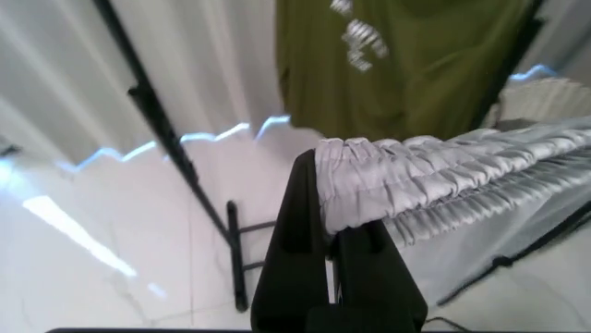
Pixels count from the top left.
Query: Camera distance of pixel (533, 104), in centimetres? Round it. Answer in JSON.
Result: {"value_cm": 95}
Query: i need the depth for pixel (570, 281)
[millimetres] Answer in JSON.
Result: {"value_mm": 961}
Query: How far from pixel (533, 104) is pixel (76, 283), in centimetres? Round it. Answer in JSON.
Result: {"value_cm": 166}
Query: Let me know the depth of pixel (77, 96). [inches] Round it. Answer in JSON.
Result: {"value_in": 44}
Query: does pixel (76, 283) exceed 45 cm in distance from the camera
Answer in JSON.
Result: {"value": true}
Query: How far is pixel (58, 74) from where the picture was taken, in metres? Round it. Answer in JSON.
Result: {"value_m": 1.03}
